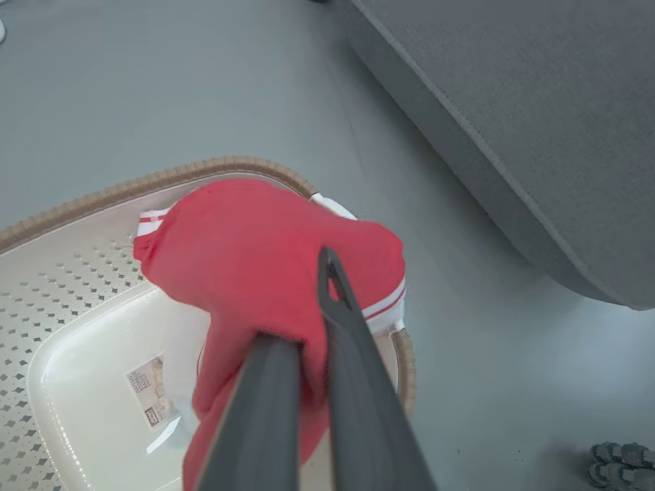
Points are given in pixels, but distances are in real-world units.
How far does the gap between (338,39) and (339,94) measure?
0.112m

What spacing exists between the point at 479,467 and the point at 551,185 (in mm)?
313

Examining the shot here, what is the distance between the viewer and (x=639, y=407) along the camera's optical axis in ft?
1.462

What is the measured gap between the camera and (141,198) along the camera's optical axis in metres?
0.229

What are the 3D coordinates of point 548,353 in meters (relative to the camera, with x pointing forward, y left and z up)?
(0.437, -0.290, -0.142)

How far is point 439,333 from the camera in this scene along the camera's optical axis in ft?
1.337

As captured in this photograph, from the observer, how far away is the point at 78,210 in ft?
0.678

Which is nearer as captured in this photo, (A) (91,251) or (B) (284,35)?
(A) (91,251)

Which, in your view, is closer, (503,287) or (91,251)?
(91,251)

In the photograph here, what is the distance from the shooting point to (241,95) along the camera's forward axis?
0.442 m

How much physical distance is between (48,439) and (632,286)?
53.7 cm

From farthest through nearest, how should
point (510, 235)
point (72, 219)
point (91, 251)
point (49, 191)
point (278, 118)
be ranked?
1. point (278, 118)
2. point (510, 235)
3. point (49, 191)
4. point (91, 251)
5. point (72, 219)

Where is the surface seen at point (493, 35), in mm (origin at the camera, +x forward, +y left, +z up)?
(288, -149, 188)

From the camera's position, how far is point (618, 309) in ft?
1.595

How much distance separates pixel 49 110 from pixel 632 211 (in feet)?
1.971

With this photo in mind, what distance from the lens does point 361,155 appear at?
0.464 m

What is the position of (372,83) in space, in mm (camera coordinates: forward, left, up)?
(512, -72, 254)

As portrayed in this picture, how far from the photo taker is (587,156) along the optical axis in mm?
277

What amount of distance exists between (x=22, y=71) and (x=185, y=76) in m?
0.189

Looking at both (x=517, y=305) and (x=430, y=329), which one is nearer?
(x=430, y=329)

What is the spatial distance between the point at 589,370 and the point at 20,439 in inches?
24.61

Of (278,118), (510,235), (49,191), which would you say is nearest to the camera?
(49,191)

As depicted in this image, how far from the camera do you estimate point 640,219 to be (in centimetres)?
26.8
